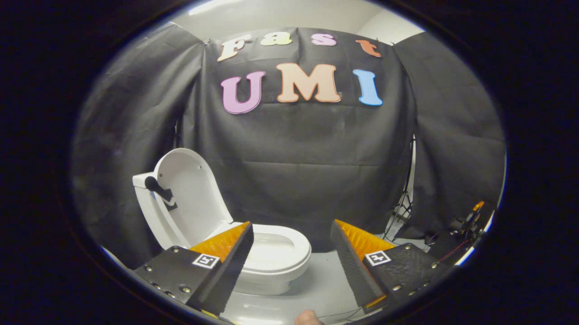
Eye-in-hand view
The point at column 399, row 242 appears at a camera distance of 30.4 in.
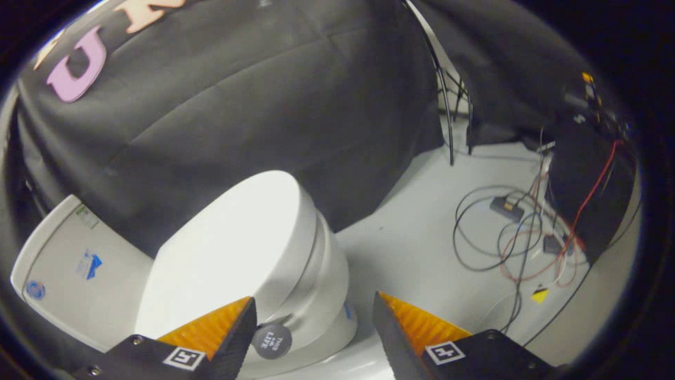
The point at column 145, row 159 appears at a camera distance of 19.5 in.
